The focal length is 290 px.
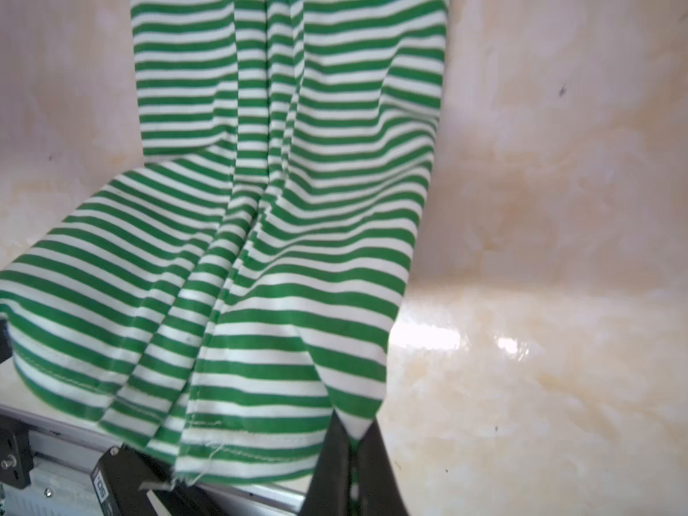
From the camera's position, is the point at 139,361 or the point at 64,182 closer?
the point at 139,361

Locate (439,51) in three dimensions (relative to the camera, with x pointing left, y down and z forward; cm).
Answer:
(-4.7, -9.5, 14.1)

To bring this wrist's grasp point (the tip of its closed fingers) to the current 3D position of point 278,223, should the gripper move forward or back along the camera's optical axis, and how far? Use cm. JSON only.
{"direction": "forward", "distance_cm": 6.2}

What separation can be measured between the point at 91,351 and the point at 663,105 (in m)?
0.27

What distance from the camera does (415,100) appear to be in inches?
5.80

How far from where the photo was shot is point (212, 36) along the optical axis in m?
0.17

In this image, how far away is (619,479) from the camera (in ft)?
0.52

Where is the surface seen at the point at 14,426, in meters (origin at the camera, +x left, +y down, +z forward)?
(0.340, 0.163, 0.306)

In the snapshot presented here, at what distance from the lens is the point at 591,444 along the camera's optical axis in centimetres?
15.9

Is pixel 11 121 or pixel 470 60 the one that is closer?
pixel 470 60

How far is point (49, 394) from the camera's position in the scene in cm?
11.8

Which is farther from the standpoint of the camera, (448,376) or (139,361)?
(448,376)

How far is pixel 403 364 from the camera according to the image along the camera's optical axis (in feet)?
0.60

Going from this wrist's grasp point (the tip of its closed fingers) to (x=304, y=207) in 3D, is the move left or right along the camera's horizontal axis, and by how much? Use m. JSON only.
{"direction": "left", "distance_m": 0.023}

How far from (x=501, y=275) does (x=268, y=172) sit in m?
0.14

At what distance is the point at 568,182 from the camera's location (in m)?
0.14

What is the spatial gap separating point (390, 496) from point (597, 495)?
18.9cm

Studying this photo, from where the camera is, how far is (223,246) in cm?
15.6

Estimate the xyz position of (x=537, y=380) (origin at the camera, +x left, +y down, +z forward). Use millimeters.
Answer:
(-110, 65, 161)

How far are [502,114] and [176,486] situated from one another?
0.35m

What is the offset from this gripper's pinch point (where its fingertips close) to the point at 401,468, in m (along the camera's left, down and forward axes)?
(-0.038, 0.083, 0.101)

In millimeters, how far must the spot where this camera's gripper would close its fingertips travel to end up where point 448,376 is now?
104

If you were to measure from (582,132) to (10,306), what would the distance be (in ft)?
0.86

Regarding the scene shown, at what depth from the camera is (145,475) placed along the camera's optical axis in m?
0.24

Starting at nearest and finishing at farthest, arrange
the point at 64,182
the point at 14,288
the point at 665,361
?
1. the point at 14,288
2. the point at 665,361
3. the point at 64,182

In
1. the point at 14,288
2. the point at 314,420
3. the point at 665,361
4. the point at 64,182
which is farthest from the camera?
the point at 64,182

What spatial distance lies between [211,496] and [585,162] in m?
0.35
